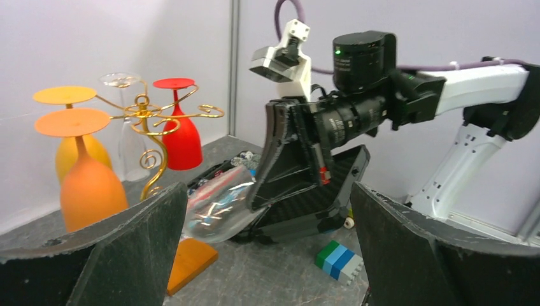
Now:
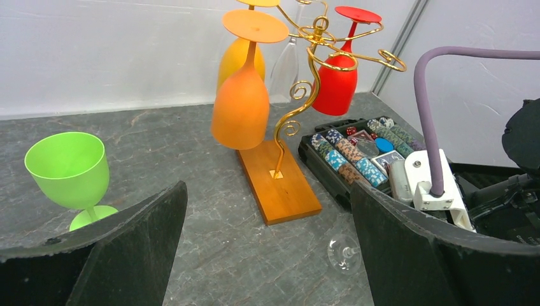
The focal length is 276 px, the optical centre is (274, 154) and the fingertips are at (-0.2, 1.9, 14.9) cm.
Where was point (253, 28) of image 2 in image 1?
[73, 124]
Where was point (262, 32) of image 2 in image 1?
[84, 125]
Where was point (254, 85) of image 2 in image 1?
[96, 172]
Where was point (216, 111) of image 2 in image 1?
[65, 211]
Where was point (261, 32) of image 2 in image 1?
[82, 125]
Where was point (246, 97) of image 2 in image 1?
[92, 185]
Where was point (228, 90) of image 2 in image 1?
[71, 186]
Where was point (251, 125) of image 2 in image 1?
[109, 208]
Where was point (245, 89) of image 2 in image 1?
[88, 179]
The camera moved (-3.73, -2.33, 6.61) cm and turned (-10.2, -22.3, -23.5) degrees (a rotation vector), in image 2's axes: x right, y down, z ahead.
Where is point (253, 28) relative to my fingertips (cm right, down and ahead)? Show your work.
Match in image 1: (73, 124)
Lens distortion: small, but the shift is too small to rely on once the turn is undone
Estimated depth: about 30.1 cm
Right of the camera = (x - centre x) * depth / focal length = (253 - 274) * 30.1 / 276 = -2.3 cm
Down from the camera = (y - centre y) * depth / focal length = (28 - 154) * 30.1 / 276 = -13.7 cm
Offset = (right, down, depth) - fingertips = (-2.3, -13.7, 30.1) - (-0.2, 1.9, 14.9) = (-2.1, -15.6, 15.2) cm
Would closing now pinch that exact spot? no
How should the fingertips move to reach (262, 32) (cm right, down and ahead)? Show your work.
Match in image 1: (84, 125)
Lens distortion: small, but the shift is too small to rely on once the turn is undone
Estimated depth: about 29.9 cm
Right of the camera = (x - centre x) * depth / focal length = (262 - 274) * 29.9 / 276 = -1.3 cm
Down from the camera = (y - centre y) * depth / focal length = (32 - 154) * 29.9 / 276 = -13.2 cm
Offset = (right, down, depth) - fingertips = (-1.3, -13.2, 29.9) - (-0.2, 1.9, 14.9) = (-1.1, -15.1, 15.0) cm
Would closing now pinch that exact spot? no
